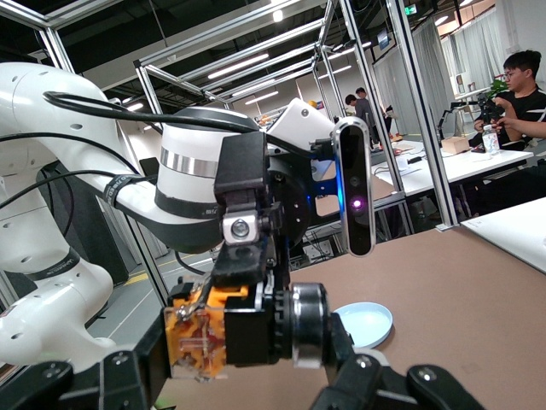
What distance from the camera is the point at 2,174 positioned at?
1.665ft

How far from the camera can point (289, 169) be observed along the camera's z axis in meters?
0.271

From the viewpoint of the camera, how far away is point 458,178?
1.966 m

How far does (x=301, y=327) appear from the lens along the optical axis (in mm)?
129

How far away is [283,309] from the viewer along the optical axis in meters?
0.133

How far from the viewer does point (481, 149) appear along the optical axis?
7.816ft

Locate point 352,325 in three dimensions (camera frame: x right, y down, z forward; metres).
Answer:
(0.200, 0.305, 0.847)

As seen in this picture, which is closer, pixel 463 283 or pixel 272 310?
pixel 272 310

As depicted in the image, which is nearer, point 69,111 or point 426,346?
point 69,111

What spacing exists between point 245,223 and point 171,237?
21.2 centimetres

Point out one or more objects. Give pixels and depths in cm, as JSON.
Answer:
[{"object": "orange-tan end block", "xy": [197, 342], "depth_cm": 12.9}, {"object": "switch", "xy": [257, 328], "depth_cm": 12.7}]

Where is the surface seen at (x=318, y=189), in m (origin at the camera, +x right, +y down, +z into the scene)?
(0.036, -0.014, 0.272)

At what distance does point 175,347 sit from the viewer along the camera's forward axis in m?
0.130

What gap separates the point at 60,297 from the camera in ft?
2.016

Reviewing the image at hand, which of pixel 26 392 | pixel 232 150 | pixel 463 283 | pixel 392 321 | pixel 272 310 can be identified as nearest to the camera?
pixel 26 392

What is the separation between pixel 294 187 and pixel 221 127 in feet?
0.264

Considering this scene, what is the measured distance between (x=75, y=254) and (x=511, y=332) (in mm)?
902

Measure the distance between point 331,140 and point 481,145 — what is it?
260.2cm
